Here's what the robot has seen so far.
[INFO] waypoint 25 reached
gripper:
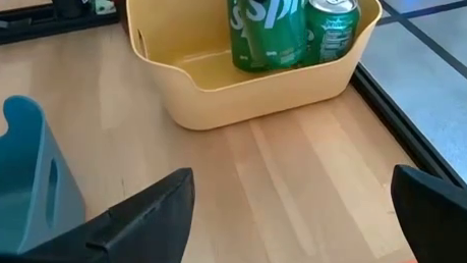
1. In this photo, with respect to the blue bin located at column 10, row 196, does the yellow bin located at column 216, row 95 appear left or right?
Right
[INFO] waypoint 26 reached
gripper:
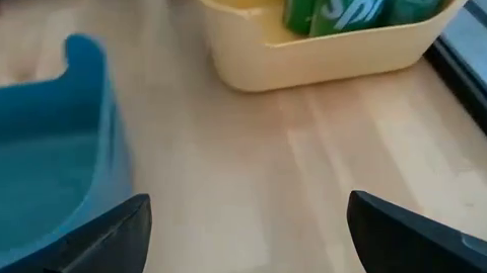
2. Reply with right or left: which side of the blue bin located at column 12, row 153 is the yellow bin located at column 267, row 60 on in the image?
Right
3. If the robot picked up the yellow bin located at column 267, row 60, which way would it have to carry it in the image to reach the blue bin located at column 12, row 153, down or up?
Down
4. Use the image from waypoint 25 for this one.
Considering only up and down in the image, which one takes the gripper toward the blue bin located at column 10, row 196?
Down
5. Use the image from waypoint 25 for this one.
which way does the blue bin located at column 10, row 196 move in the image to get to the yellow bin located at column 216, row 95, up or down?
Up
